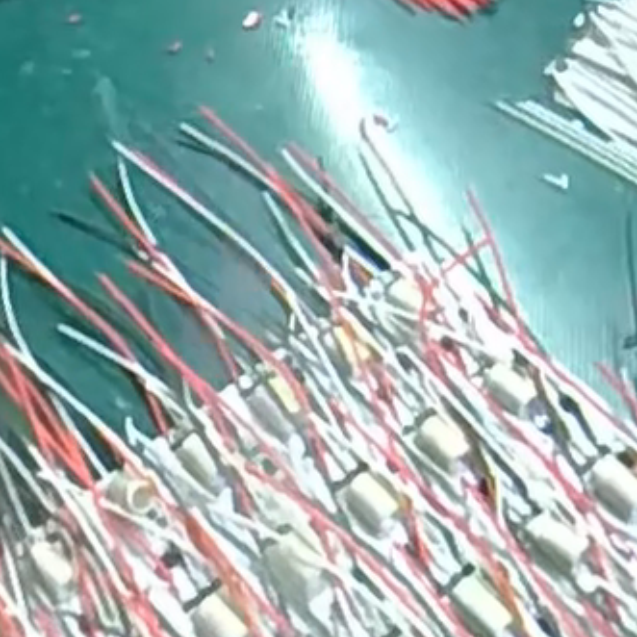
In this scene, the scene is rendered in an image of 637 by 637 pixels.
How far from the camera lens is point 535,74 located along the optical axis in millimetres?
395

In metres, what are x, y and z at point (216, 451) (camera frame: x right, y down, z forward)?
(-0.025, 0.032, 0.326)

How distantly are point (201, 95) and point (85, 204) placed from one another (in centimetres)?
5.2

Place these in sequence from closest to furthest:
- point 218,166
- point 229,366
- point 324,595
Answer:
point 324,595 < point 229,366 < point 218,166

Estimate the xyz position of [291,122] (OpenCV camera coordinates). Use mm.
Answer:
(-8, -58, 390)

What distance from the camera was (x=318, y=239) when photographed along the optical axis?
0.364 metres

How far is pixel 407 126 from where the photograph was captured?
15.45 inches

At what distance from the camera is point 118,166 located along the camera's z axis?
38.2 centimetres

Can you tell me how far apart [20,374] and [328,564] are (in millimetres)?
94

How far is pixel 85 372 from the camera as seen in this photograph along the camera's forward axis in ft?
1.121

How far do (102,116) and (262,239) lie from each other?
0.073 meters

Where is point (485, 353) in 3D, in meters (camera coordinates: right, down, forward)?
(0.042, 0.008, 0.336)

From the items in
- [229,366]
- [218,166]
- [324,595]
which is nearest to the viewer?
[324,595]

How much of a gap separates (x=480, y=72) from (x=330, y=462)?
14.0 cm

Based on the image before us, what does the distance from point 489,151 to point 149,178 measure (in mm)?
98

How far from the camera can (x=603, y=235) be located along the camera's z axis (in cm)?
36.3

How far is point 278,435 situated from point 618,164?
0.418 ft

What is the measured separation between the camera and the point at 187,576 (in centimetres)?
31.0

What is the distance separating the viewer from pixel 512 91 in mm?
393

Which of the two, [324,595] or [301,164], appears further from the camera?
[301,164]

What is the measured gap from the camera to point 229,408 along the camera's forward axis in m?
0.333
